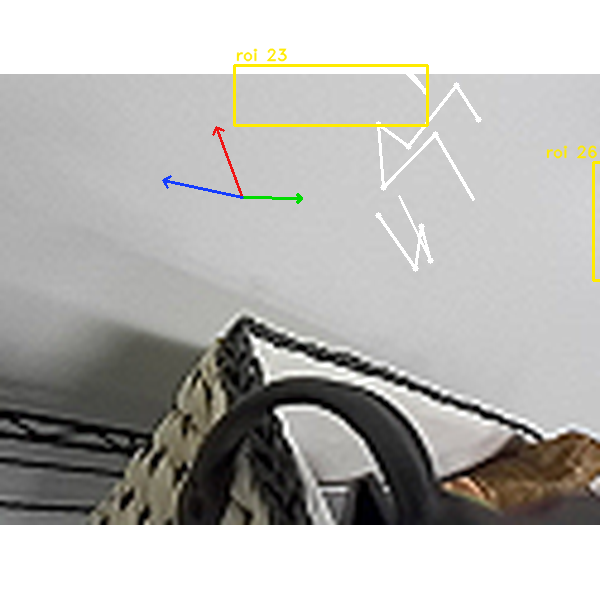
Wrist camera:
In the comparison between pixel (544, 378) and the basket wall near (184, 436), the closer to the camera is the basket wall near (184, 436).
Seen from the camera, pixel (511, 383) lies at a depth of 23 inches.
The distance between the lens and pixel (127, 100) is 11 inches.
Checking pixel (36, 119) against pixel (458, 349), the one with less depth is pixel (36, 119).
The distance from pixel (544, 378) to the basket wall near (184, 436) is 23 inches.
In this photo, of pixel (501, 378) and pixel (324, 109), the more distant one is pixel (501, 378).
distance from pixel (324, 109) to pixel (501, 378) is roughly 17 inches
